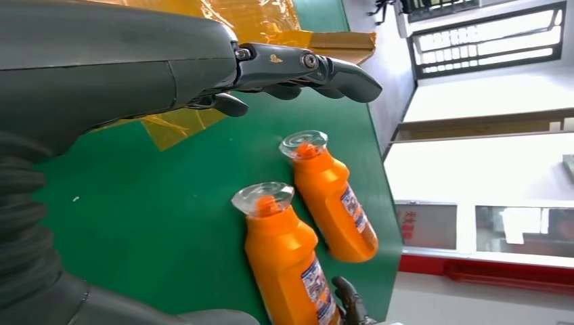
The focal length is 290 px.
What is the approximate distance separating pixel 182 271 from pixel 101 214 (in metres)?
0.08

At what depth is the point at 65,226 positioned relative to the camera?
17.2cm

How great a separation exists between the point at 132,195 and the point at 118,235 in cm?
2.8

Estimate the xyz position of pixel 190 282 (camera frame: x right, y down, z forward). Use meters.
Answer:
(-0.079, 0.099, 0.236)

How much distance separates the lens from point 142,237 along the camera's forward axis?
0.684 ft

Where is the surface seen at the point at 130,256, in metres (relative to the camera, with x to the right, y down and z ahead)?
(-0.109, 0.067, 0.200)

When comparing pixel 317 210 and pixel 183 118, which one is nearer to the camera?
pixel 183 118

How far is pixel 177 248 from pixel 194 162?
7.1 centimetres

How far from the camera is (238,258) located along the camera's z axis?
0.28 metres

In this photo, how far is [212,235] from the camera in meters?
0.26

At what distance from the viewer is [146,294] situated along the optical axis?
0.21 m

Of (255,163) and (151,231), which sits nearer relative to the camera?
(151,231)

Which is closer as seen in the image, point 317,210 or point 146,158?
point 146,158

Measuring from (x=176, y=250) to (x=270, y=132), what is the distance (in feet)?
0.54

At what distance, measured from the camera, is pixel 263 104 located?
1.098 feet

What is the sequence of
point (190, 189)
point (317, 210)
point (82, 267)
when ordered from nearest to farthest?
1. point (82, 267)
2. point (190, 189)
3. point (317, 210)

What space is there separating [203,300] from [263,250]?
0.06 m

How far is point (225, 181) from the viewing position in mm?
278

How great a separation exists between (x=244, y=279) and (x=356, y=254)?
0.17 meters

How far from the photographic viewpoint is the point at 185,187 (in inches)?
9.50

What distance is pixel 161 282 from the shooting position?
21.6 cm

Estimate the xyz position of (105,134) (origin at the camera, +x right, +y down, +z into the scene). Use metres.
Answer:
(-0.123, -0.017, 0.196)

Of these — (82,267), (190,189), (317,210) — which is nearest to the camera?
(82,267)
